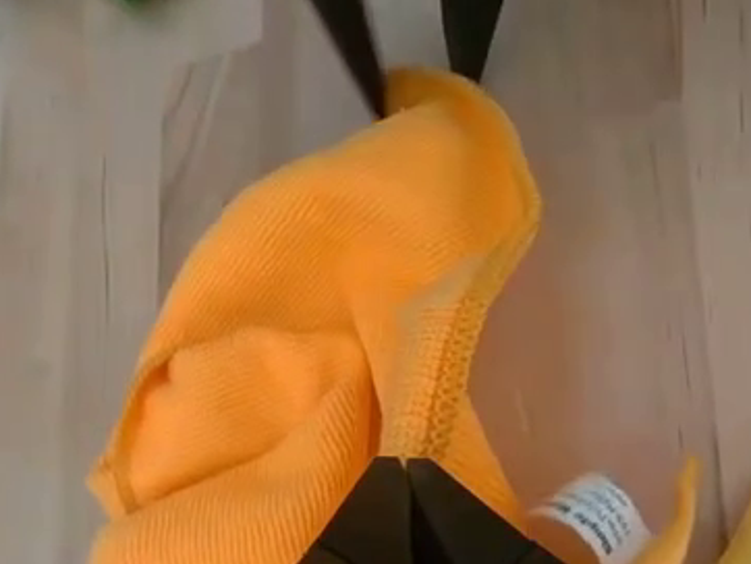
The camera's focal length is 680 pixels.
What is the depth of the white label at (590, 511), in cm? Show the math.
Real size ≈ 2.3 cm
Edges: (563, 489), (640, 553)
Size in pixels = √((640 − 563)² + (553 − 489)²) = 100 px
Distance from the camera = focal length × real size / size in pixels = 680 × 2.3 / 100 = 15.6 cm
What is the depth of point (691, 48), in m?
0.19
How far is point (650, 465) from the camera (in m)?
0.18
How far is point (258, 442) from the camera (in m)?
0.22
